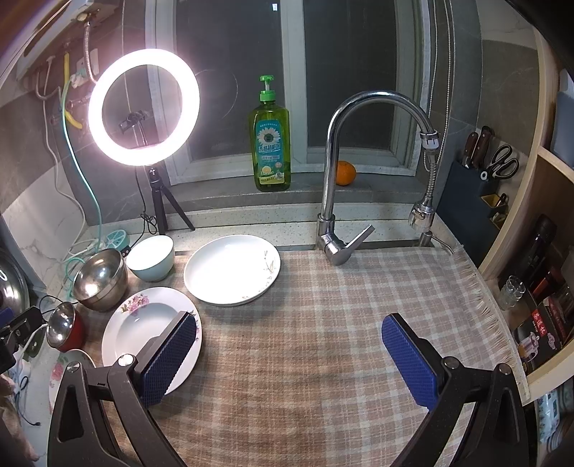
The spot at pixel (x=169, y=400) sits 23.0 cm from the camera.
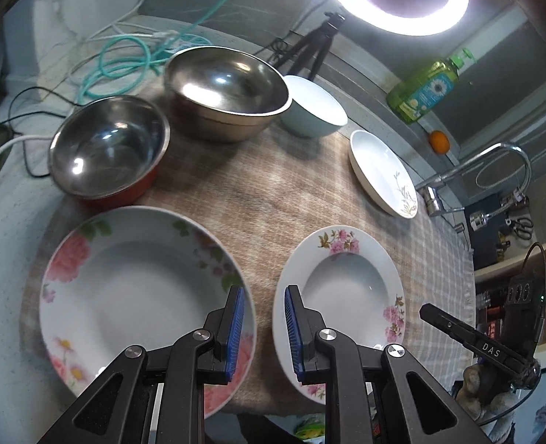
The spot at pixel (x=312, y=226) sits 26.8 cm from the camera.
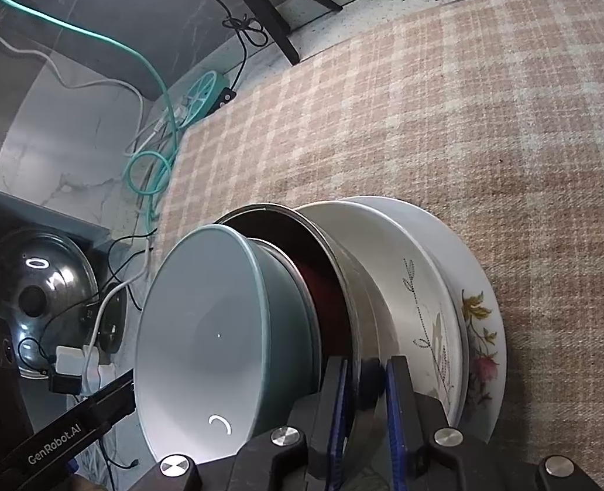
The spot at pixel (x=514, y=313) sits 16.4 cm from the camera.
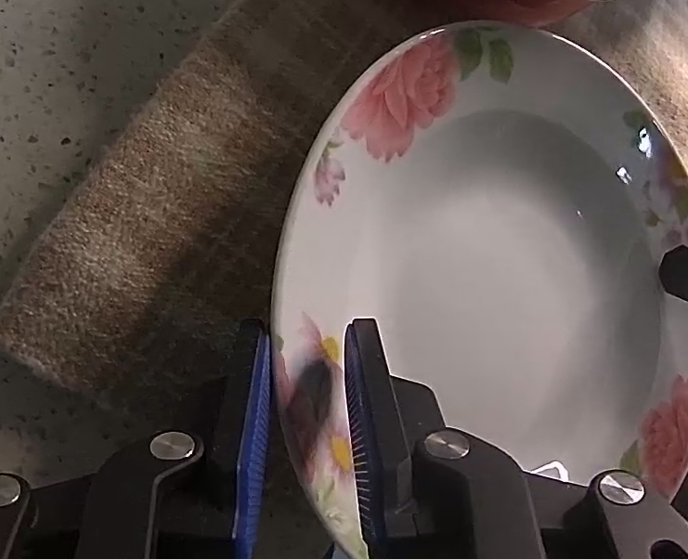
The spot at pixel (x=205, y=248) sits 14.7 cm from the camera.
